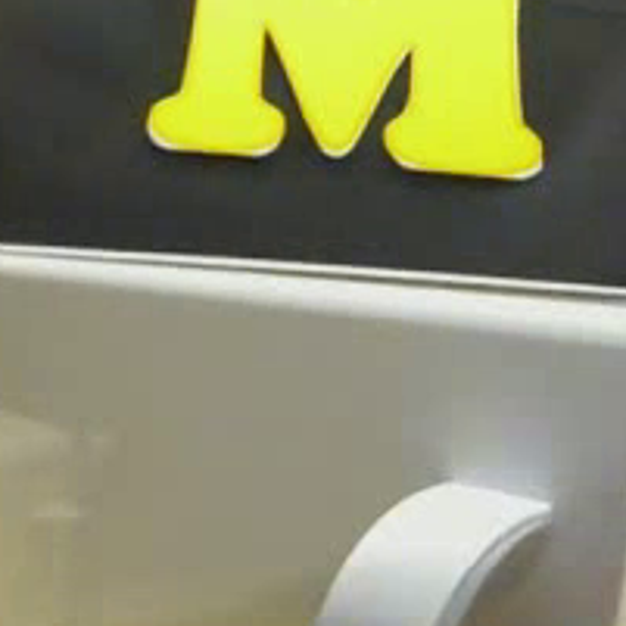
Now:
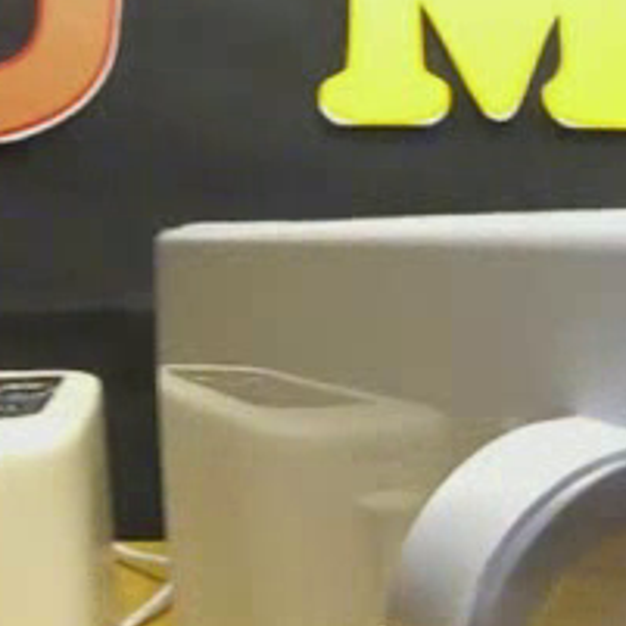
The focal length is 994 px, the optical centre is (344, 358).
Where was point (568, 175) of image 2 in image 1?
[392, 222]
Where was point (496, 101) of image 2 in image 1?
[334, 135]
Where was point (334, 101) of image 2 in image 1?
[163, 124]
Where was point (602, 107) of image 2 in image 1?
[446, 149]
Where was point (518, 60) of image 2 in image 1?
[362, 95]
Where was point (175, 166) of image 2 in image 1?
out of view
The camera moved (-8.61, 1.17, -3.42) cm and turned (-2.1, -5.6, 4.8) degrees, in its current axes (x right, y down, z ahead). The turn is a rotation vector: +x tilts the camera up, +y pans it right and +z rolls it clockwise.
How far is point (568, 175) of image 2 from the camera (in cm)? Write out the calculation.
Match in image 1: (392, 222)
Lens distortion: too large to triangulate
Depth ≈ 87.3 cm
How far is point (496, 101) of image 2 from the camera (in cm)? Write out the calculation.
Match in image 1: (334, 135)
Lens distortion: too large to triangulate
Depth ≈ 86.1 cm
